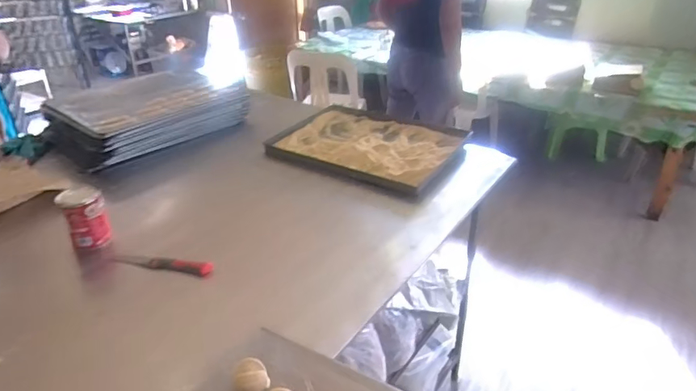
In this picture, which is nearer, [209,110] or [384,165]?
[384,165]

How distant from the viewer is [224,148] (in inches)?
50.38

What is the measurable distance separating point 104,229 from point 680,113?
2.176 m

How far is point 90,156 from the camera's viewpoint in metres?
1.170

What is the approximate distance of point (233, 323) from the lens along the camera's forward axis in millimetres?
778

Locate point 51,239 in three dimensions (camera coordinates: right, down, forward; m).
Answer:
(-0.639, 0.095, 1.025)

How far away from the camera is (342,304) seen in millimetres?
783

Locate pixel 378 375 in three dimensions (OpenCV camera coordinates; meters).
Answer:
(0.063, 0.374, 0.991)

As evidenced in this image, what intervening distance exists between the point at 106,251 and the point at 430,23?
1.571 meters

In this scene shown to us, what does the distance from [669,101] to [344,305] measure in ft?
6.991

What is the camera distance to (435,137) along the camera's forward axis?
1.325m

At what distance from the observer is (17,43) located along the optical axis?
7.735 feet

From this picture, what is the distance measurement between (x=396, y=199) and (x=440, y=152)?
0.829 feet

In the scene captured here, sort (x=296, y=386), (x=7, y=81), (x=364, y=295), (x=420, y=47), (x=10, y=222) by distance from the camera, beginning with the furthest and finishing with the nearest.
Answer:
(x=7, y=81), (x=420, y=47), (x=10, y=222), (x=364, y=295), (x=296, y=386)

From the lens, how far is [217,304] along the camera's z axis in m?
0.799

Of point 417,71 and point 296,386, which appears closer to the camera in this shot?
point 296,386

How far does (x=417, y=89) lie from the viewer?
7.183 feet

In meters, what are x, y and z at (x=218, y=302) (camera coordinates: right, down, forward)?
(-0.218, 0.180, 0.802)

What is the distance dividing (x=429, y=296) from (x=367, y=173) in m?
0.385

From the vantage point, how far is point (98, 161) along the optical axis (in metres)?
1.169

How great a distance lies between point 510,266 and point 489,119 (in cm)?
96.1

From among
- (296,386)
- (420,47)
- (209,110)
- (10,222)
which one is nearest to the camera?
(296,386)

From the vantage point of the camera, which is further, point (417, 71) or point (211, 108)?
point (417, 71)
